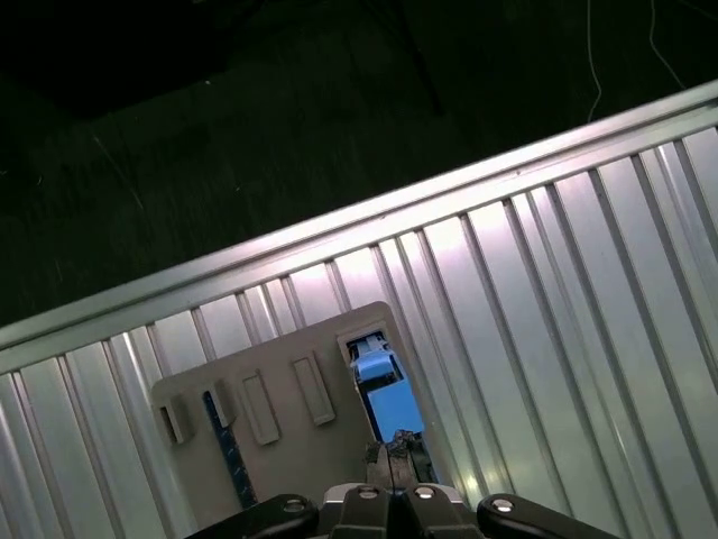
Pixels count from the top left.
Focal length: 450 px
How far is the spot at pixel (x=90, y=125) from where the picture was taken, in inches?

46.6 in.

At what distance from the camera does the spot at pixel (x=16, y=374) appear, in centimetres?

36.8 cm.

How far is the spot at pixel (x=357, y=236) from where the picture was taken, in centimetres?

37.4 cm.

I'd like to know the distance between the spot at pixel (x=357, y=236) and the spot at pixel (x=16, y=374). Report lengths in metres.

0.309 m.

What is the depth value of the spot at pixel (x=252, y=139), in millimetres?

1192 mm.

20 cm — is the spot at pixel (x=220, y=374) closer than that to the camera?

No.

